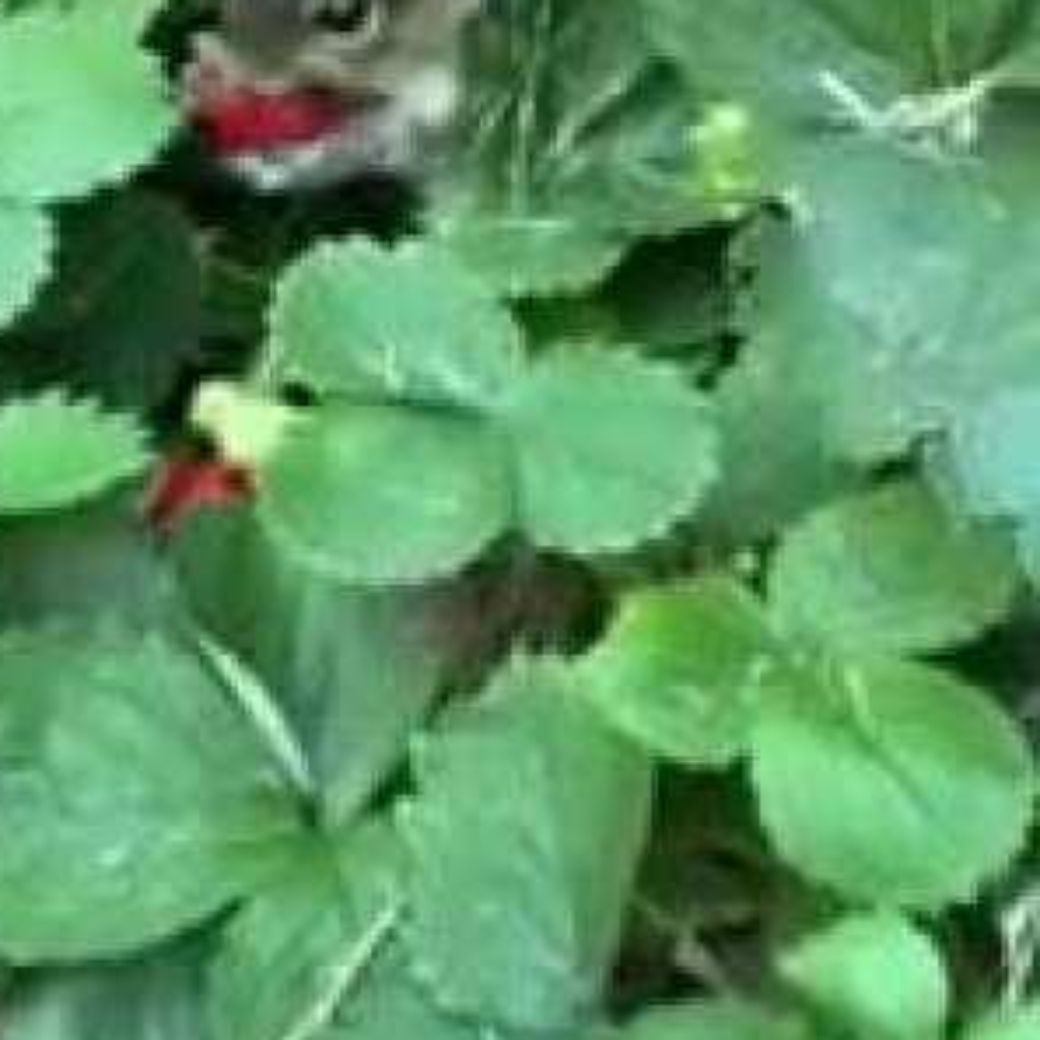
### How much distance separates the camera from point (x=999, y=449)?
about 99.2 cm

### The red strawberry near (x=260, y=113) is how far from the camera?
about 109.6 cm

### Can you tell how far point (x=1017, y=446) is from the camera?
about 99.2 cm

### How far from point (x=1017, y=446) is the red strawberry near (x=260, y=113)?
about 15.2 cm

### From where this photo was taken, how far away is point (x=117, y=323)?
about 108.9 cm

